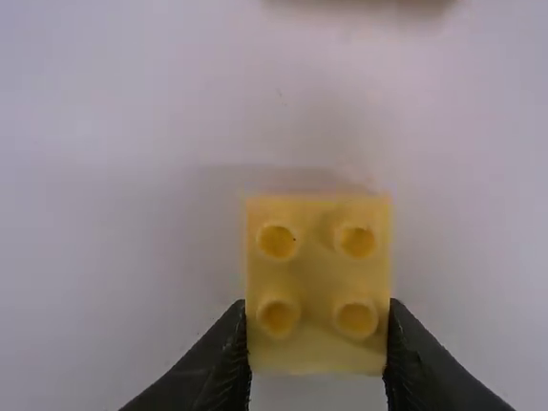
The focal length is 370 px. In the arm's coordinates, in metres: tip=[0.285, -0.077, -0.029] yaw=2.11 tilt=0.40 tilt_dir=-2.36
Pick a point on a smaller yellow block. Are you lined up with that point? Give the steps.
Smaller yellow block: pixel (317, 282)
Where the gripper would land: (315, 320)
Offset right in the image ≈ 0.002 m
Offset up in the image ≈ 0.014 m
Image right, in the arm's axes = (cos(yaw), sin(yaw)) = (cos(2.11), sin(2.11)) = (-0.513, 0.858)
Image up, in the arm's axes = (-sin(yaw), cos(yaw)) = (-0.858, -0.513)
Move = offset right · image right + offset up · image up = 0.002 · (-0.513, 0.858) + 0.014 · (-0.858, -0.513) = (-0.013, -0.005) m
New position = tip + move = (0.285, -0.077) + (-0.013, -0.005) = (0.272, -0.082) m
Distance to move = √((-0.013)² + (-0.005)²) = 0.014 m
Lined up (within 0.02 m)? 0.014 < 0.02, so yes
